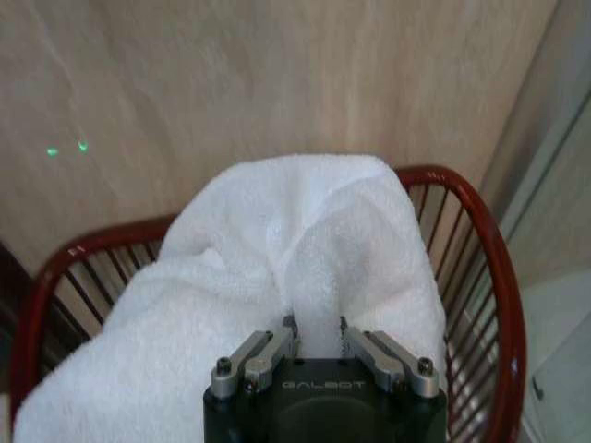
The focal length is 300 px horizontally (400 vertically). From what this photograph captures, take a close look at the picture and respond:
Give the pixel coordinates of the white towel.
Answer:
[277,268]

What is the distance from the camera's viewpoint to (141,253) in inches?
10.82

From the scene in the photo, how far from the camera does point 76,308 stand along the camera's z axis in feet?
0.941
